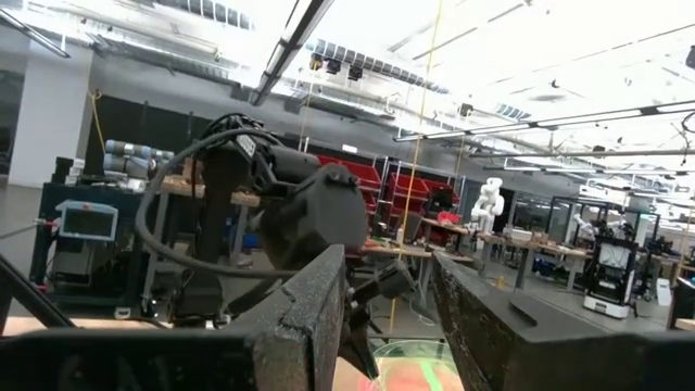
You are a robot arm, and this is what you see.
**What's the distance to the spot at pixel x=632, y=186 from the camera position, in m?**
4.98 meters.

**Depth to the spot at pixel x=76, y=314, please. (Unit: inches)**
85 inches.

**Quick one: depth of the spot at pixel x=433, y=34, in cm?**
360 centimeters.

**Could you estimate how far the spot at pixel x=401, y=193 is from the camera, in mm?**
4038 millimeters.

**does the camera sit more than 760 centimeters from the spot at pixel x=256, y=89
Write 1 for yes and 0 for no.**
0

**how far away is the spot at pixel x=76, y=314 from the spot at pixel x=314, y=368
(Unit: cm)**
280 centimeters.

